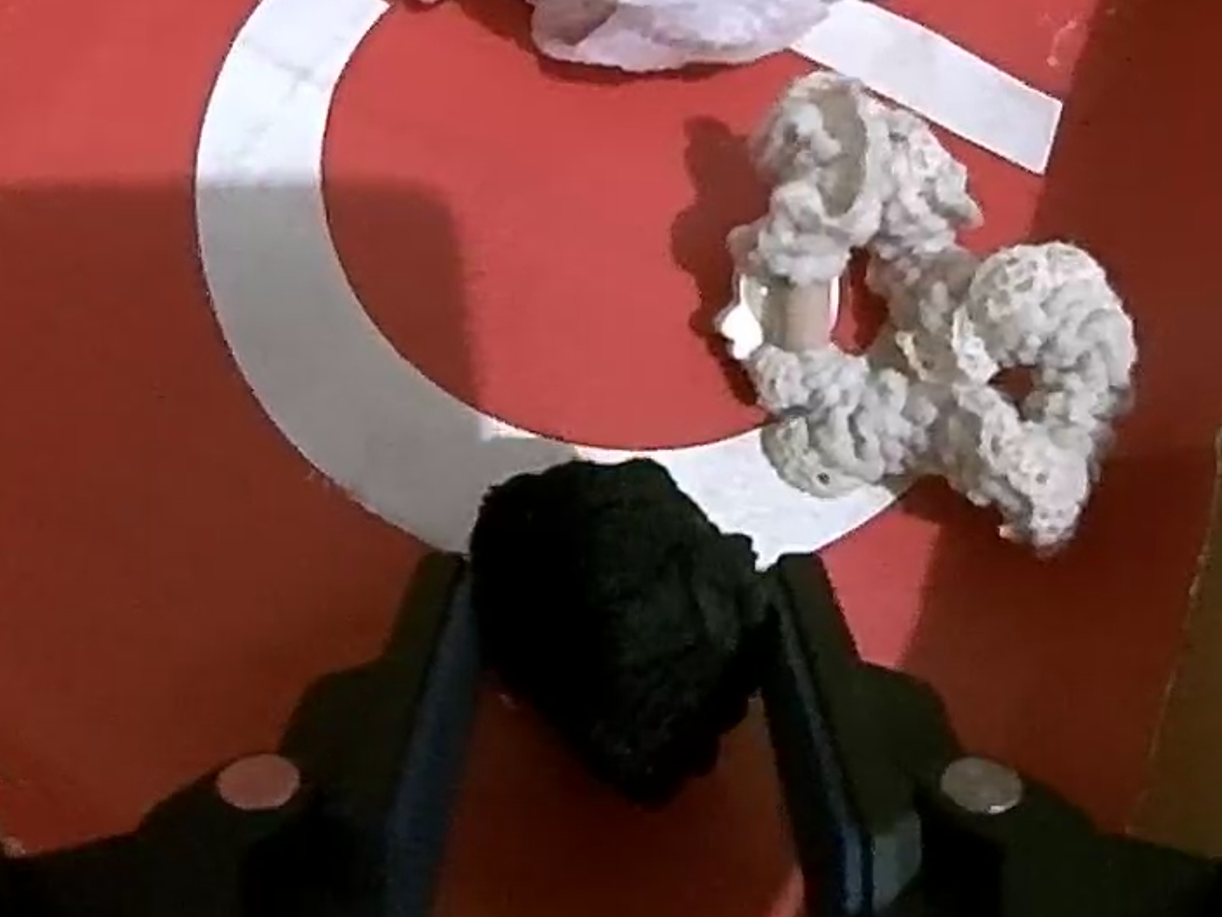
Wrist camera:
Operator: Which side edge of the image is the cream crocheted scrunchie not nearer to than the black pompom, left or right?
Robot: left
Operator: Measuring horizontal pixel position from the image's left edge, is the cream crocheted scrunchie nearer to that edge than the black pompom?
Robot: no
